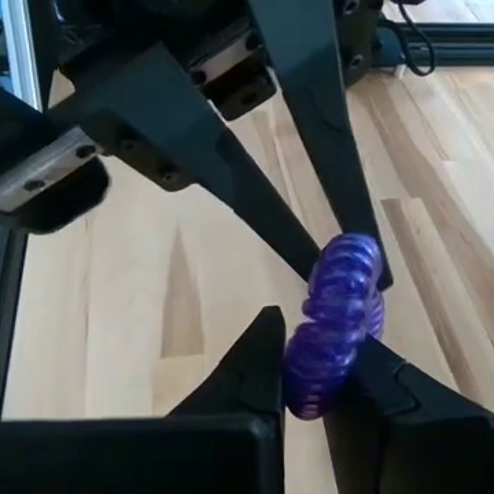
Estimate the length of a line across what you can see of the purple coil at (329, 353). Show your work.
Physical span ≈ 4.0 cm
Edge pixels: (308, 419), (368, 237)
Span in pixels = √((368 - 308)² + (419 - 237)²) = 192 px
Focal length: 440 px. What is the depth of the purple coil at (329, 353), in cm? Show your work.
Distance from the camera = focal length · physical span / span in pixels = 440 · 4.0 / 192 = 9.2 cm
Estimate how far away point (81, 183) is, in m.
0.154
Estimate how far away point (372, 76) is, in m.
0.541
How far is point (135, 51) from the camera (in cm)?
10.7
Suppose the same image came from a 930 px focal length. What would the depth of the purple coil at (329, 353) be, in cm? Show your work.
Distance from the camera = focal length · physical span / span in pixels = 930 · 4.0 / 192 = 19.4 cm
